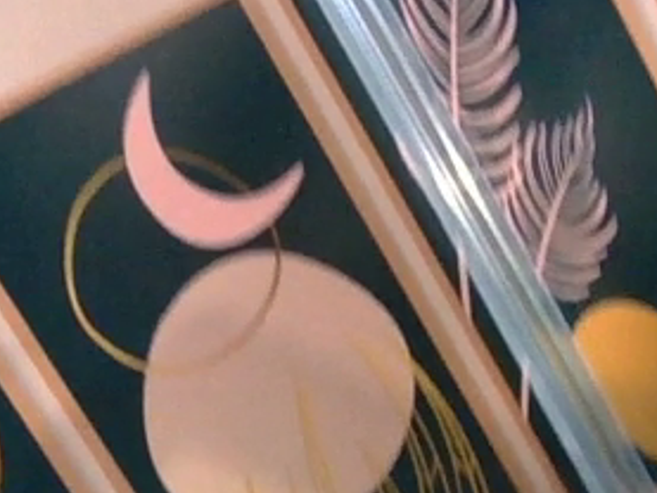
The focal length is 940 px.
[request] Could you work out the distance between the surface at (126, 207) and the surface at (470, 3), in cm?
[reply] Around 32.2 centimetres, point to point.
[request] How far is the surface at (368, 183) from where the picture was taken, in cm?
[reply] Roughly 87.1 centimetres from the viewpoint.
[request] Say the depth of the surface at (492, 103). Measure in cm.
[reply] The depth is 82.3 centimetres.
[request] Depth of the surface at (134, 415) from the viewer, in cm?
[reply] The depth is 75.5 centimetres.
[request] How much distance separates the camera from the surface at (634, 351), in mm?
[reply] Somewhere near 848 millimetres.
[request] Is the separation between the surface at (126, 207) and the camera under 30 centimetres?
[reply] No.
